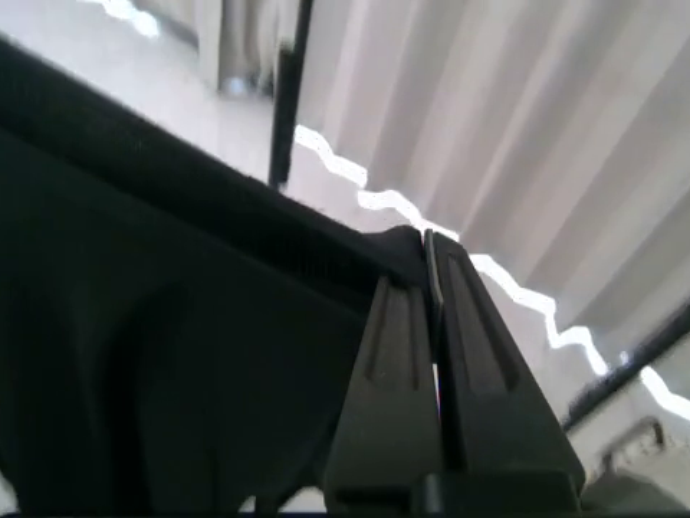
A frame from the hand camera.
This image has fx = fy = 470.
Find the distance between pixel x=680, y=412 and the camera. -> 134.7 cm
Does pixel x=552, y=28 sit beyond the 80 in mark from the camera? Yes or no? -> No
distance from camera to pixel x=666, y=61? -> 99.6 cm
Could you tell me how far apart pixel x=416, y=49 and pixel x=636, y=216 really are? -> 80.0 cm
